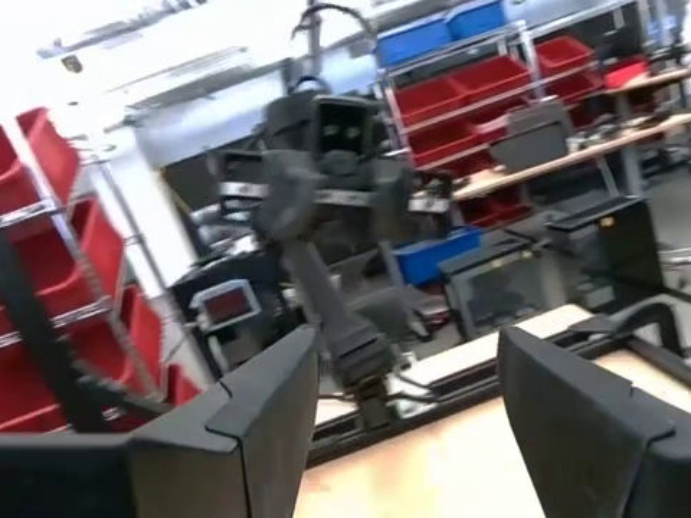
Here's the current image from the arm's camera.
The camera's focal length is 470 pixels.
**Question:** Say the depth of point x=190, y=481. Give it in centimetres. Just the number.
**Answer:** 4.4

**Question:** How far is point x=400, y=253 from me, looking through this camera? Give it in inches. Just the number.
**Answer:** 110.6

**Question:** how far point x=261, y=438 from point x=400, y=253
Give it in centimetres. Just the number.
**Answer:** 276.8

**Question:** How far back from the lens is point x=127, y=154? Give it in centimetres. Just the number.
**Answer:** 456.0

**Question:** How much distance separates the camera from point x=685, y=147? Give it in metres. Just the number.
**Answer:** 3.824

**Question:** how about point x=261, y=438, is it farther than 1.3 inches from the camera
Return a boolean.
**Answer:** True

